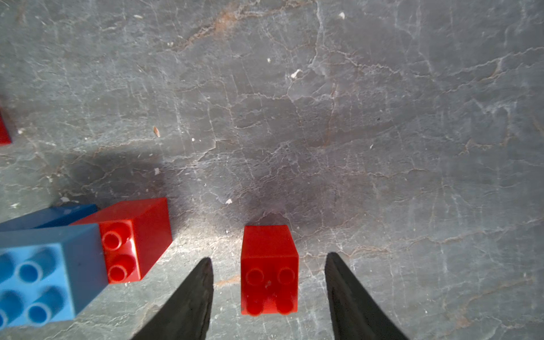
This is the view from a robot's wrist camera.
[request] Please say whether the larger blue block lies to the right of the robot's hand.
1. No
2. Yes
[reply] 1.
[request] What's the hand-relative offset to the small red brick?
[reply] right 0 mm, up 1 mm and forward 4 mm
[request] Work out how far the larger blue block is from the camera's viewpoint.
1. 131 mm
2. 74 mm
[reply] 2.
